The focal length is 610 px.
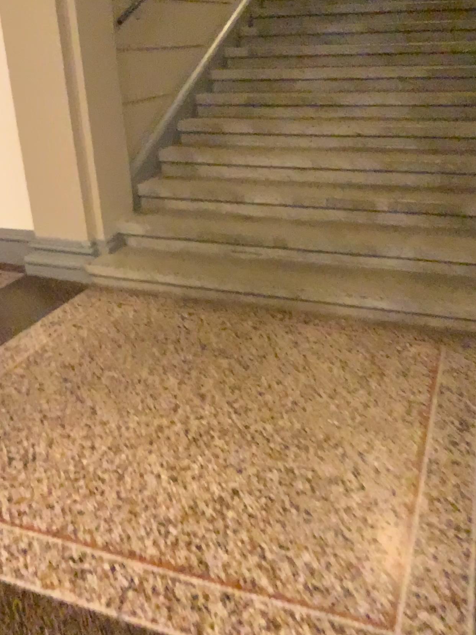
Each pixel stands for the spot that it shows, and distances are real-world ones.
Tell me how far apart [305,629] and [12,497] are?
1036 mm

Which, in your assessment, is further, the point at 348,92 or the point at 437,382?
the point at 348,92

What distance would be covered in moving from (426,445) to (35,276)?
103 inches

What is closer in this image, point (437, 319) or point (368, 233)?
point (437, 319)

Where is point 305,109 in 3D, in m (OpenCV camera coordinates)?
(0.48, -1.48, 4.30)

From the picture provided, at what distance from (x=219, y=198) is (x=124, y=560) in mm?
2582

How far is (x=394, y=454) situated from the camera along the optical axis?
2154 millimetres

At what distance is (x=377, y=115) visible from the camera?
4097 millimetres

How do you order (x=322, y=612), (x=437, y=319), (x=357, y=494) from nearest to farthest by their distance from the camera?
(x=322, y=612)
(x=357, y=494)
(x=437, y=319)

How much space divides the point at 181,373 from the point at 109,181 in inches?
59.8

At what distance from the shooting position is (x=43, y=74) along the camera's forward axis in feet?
10.8

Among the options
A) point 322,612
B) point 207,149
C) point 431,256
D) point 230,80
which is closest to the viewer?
point 322,612

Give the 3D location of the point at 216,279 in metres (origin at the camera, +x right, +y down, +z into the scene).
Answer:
(-0.12, -0.21, 3.36)

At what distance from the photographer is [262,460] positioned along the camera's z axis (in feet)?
7.07

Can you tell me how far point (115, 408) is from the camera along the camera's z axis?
2.47 metres

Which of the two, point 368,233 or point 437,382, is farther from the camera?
point 368,233

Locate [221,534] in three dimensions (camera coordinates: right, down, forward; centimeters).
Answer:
(-5, 64, 185)

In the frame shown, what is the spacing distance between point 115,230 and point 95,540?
228 cm

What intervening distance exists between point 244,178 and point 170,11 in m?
1.30

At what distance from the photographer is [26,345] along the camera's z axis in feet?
9.86

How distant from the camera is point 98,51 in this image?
3399mm

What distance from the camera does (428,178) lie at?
3.63 m

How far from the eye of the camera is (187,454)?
7.21ft
